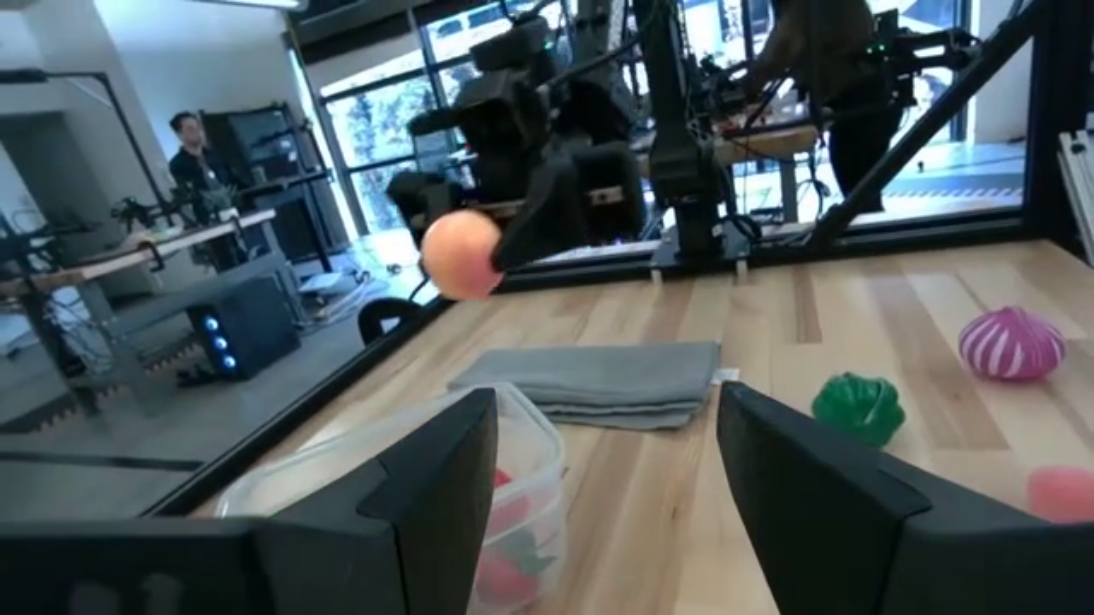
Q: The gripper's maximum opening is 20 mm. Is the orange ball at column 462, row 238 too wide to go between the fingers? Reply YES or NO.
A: YES
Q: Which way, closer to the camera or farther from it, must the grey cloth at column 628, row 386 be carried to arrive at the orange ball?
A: closer
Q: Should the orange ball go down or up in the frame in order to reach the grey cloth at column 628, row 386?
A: down
